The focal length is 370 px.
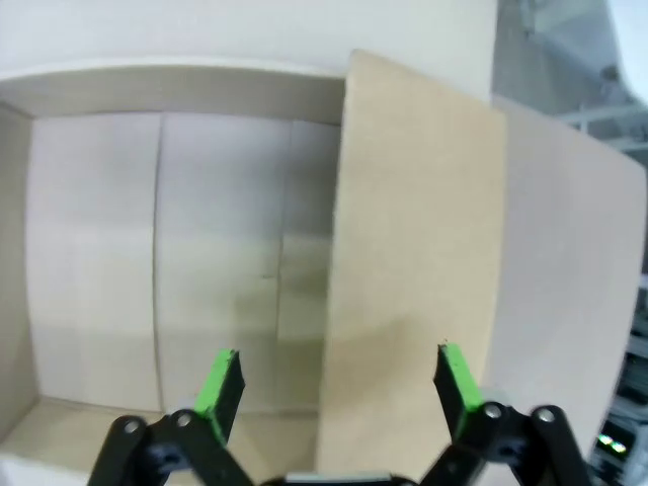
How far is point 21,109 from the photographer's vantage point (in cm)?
19.1

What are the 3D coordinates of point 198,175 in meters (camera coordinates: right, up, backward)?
(-0.094, 0.055, -0.258)

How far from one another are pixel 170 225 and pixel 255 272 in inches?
2.92

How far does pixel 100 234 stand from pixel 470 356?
10.64 inches

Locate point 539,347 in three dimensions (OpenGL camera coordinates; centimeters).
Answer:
(24.6, -11.2, -36.1)

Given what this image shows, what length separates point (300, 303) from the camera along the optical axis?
11.24 inches

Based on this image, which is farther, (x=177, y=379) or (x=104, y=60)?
(x=177, y=379)

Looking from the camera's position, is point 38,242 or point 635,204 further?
point 635,204

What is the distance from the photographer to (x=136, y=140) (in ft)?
0.795

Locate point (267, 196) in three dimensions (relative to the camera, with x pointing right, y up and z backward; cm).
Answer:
(-4.3, 4.0, -27.2)

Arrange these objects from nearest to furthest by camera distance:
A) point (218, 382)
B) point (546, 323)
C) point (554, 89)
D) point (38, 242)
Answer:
point (218, 382), point (38, 242), point (546, 323), point (554, 89)

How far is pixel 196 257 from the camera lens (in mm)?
263

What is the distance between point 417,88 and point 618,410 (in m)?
1.524

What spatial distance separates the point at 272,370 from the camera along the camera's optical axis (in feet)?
0.936

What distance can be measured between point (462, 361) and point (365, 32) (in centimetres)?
16.6

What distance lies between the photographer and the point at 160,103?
0.221 meters

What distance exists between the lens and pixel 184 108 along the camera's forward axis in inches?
9.42

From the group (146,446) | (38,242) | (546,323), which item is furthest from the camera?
(546,323)

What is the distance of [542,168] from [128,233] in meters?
0.395

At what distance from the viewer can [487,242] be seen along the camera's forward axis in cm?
19.3

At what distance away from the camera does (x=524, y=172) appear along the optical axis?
0.329m

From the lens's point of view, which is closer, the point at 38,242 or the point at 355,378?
the point at 355,378

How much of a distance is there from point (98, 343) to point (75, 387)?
0.053 meters
